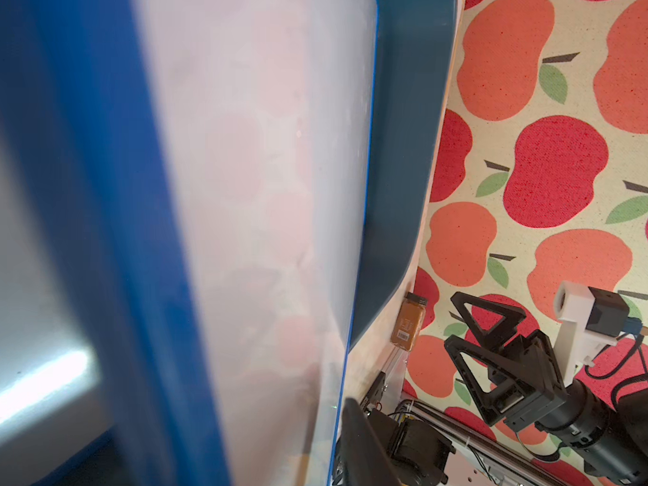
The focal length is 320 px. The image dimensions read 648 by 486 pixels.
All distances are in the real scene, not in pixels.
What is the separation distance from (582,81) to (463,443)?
0.80 m

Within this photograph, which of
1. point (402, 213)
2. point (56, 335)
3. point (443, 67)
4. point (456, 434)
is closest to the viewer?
point (56, 335)

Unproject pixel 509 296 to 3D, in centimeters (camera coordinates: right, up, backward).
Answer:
(38.5, -10.3, -69.6)

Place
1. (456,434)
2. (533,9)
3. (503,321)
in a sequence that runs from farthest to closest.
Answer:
(456,434), (533,9), (503,321)

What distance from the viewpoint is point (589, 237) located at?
585 millimetres

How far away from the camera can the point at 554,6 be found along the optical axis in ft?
1.66

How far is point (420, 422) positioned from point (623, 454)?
29.4cm

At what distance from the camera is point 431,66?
0.842ft

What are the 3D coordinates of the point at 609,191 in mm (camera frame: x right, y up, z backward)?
(468, 80, -550)

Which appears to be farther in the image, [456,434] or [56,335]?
[456,434]

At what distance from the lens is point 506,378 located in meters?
0.33

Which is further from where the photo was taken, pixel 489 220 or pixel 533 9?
pixel 489 220

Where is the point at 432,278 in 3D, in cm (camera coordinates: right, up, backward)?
(25.4, -7.8, -77.8)

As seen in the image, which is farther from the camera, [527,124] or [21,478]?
[527,124]

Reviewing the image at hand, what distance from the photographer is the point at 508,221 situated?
0.65m

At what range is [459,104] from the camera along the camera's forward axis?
0.62 metres

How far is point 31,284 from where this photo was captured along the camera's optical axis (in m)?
0.11

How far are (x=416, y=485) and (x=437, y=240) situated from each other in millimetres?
433

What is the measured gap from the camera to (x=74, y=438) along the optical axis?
138 millimetres

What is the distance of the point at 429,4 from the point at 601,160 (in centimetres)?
48.5

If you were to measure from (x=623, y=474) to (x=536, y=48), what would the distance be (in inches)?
21.57

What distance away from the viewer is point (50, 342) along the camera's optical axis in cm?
11.9

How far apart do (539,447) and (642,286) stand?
435mm
